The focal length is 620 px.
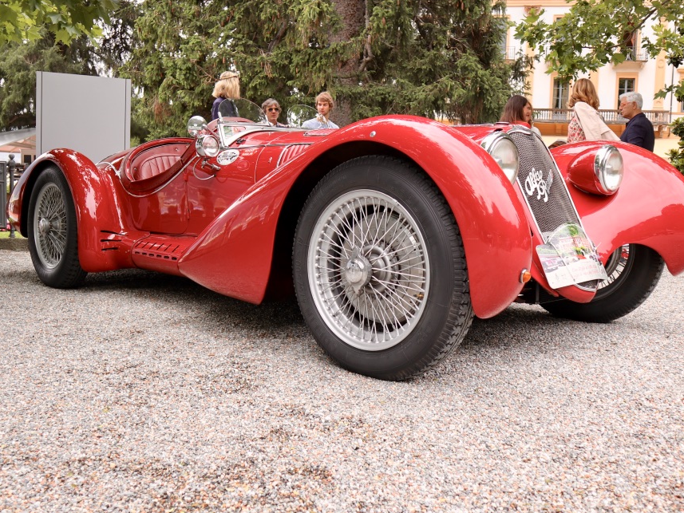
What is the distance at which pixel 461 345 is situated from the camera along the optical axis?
3.13 meters

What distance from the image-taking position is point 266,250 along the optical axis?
2.95 metres

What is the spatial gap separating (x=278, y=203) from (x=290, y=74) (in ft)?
38.4

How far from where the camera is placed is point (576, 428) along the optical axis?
7.03 ft

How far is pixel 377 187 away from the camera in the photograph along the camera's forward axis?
2565mm

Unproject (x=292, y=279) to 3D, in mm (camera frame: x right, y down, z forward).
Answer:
(-251, 117, 3154)

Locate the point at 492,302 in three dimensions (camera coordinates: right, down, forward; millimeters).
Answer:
(555, 170, 2293)

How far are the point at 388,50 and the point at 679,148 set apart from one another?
8.10m

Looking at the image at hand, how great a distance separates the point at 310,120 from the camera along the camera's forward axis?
15.5 feet

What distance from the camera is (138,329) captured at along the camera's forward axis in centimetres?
341

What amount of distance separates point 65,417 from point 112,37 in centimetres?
2367

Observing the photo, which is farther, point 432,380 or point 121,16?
point 121,16

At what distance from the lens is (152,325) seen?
3.51 meters

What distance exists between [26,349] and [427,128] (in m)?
2.13

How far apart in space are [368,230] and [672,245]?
1.73 metres

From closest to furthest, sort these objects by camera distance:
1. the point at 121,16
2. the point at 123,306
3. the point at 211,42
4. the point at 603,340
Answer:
the point at 603,340 → the point at 123,306 → the point at 211,42 → the point at 121,16

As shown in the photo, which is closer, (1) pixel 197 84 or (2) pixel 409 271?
(2) pixel 409 271

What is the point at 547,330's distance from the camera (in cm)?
353

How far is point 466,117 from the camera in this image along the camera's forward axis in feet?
48.4

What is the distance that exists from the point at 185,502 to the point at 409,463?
0.65 m

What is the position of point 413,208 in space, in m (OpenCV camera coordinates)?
(0.28, -0.19, 2.44)

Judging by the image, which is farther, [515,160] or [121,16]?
[121,16]

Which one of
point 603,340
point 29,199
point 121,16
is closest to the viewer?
point 603,340
